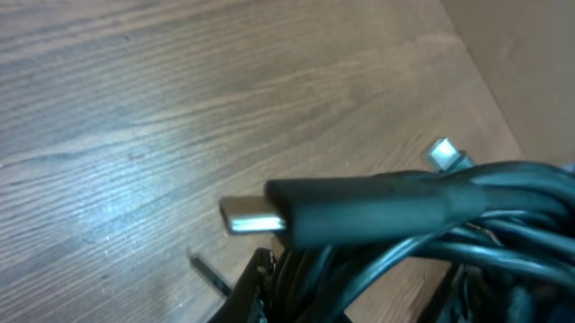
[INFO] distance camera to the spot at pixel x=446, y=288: 16.0 in
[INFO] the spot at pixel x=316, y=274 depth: 2.7 in
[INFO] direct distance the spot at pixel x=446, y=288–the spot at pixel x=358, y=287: 16.8 in
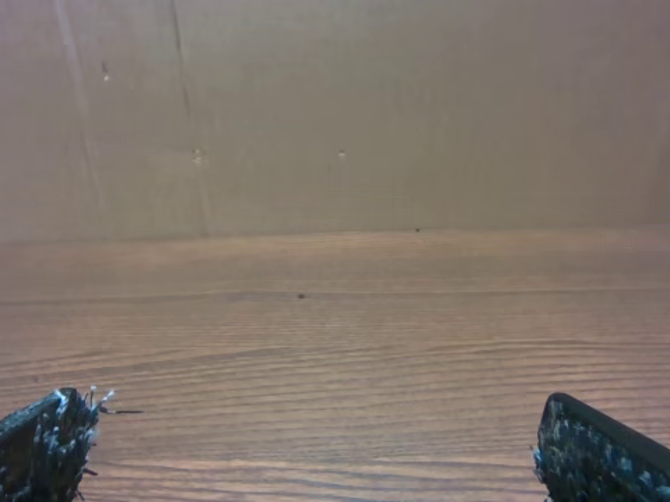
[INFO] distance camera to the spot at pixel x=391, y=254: 22.3 in
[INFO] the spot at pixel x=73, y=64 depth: 21.4 in
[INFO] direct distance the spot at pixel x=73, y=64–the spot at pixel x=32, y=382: 15.2 in
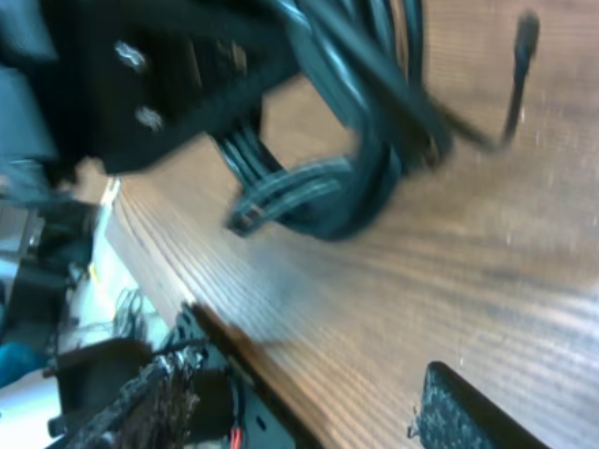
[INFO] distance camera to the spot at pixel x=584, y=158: 9.6 in
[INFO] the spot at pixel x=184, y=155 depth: 25.0 in
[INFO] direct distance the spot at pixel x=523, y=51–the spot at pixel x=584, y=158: 3.4 in
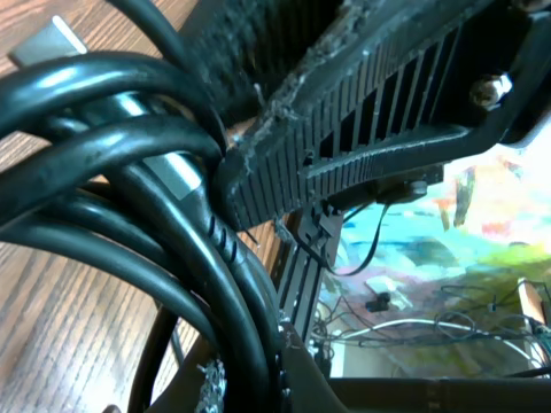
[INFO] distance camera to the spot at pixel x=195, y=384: 2.4 in
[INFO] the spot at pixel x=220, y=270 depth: 2.7 in
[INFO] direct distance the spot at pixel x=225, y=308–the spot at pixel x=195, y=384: 0.6 in
